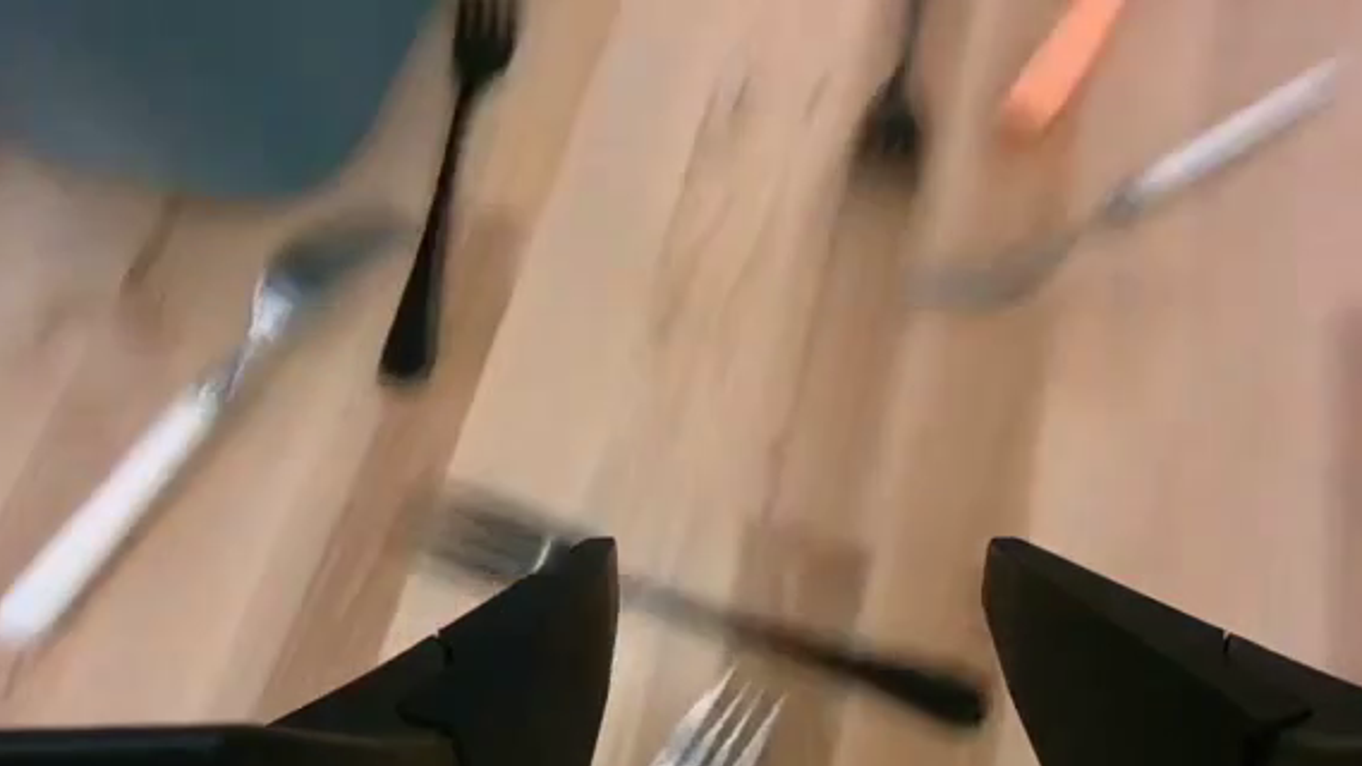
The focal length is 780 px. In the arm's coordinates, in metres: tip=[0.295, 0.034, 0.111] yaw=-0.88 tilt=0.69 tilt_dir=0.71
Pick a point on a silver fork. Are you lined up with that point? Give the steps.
Silver fork: at (704, 764)
Where the gripper would land if it went straight down: (774, 642)
Offset right in the picture ~ -0.020 m
Offset up in the picture ~ -0.032 m
Picture right, in the arm's axes = (cos(yaw), sin(yaw)) = (cos(-0.88), sin(-0.88)) = (0.637, -0.771)
Picture up, in the arm's axes = (-sin(yaw), cos(yaw)) = (0.771, 0.637)
Move = offset right * picture right + offset up * picture up = -0.020 * (0.637, -0.771) + (-0.032) * (0.771, 0.637) = (-0.037, -0.005) m
Target = tip + move = (0.295, 0.034) + (-0.037, -0.005) = (0.258, 0.029) m
Length of the move = sqrt((-0.037)**2 + (-0.005)**2) = 0.037 m
Lined up (within 0.02 m)? 0.037 >= 0.02, so no
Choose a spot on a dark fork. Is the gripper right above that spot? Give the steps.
Dark fork: at (479, 44)
Where the gripper would land if it went straight down: (774, 642)
Offset right in the picture ~ -0.105 m
Offset up in the picture ~ 0.212 m
Picture right, in the arm's axes = (cos(yaw), sin(yaw)) = (cos(-0.88), sin(-0.88)) = (0.637, -0.771)
Picture up, in the arm's axes = (-sin(yaw), cos(yaw)) = (0.771, 0.637)
Move = offset right * picture right + offset up * picture up = -0.105 * (0.637, -0.771) + 0.212 * (0.771, 0.637) = (0.097, 0.216) m
Target = tip + move = (0.295, 0.034) + (0.097, 0.216) = (0.392, 0.250) m
Length of the move = sqrt(0.097**2 + 0.216**2) = 0.237 m
Lined up (within 0.02 m)? 0.237 >= 0.02, so no
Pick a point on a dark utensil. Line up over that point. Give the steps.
Dark utensil: at (496, 539)
Where the gripper would land if it went straight down: (774, 642)
Offset right in the picture ~ -0.082 m
Offset up in the picture ~ 0.029 m
Picture right, in the arm's axes = (cos(yaw), sin(yaw)) = (cos(-0.88), sin(-0.88)) = (0.637, -0.771)
Picture up, in the arm's axes = (-sin(yaw), cos(yaw)) = (0.771, 0.637)
Move = offset right * picture right + offset up * picture up = -0.082 * (0.637, -0.771) + 0.029 * (0.771, 0.637) = (-0.030, 0.082) m
Target = tip + move = (0.295, 0.034) + (-0.030, 0.082) = (0.265, 0.116) m
Length of the move = sqrt((-0.030)**2 + 0.082**2) = 0.087 m
Lined up already (within 0.02 m)? 0.087 >= 0.02, so no
